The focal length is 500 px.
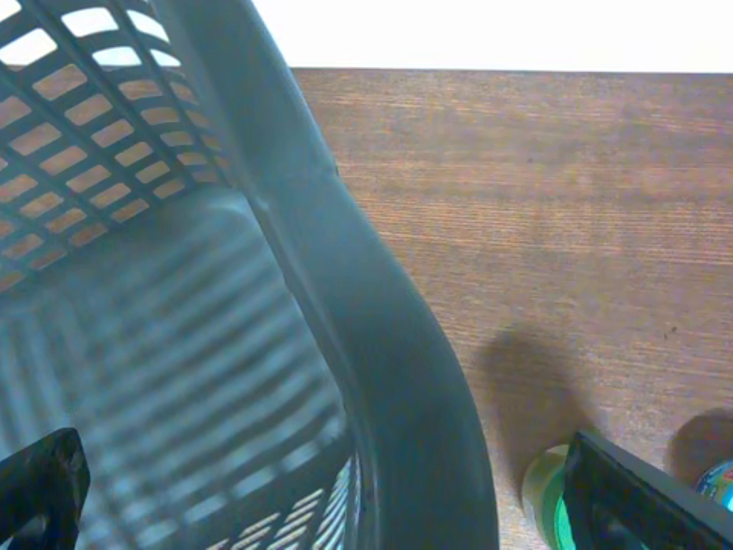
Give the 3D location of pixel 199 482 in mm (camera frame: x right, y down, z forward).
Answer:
(-114, 141, 329)

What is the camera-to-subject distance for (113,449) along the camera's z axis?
339 mm

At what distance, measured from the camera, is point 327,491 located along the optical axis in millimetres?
321

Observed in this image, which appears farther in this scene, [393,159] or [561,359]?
[393,159]

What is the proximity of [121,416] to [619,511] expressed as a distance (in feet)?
1.136

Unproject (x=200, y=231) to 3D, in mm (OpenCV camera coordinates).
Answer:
(-125, -33, 364)

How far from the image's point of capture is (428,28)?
36.9cm

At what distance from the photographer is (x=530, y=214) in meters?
0.374

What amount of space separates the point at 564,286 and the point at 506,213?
67 mm

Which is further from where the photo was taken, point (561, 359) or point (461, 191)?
point (461, 191)

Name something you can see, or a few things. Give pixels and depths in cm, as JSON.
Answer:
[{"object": "green-lidded jar", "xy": [544, 492], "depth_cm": 27.6}]

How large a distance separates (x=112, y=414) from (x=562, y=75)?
0.427 metres

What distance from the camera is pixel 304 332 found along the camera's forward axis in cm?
34.4

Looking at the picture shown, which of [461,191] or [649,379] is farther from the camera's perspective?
[461,191]

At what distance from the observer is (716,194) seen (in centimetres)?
36.4

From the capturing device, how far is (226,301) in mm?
353

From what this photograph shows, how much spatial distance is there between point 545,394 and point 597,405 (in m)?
0.033

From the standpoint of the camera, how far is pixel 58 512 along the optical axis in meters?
0.082
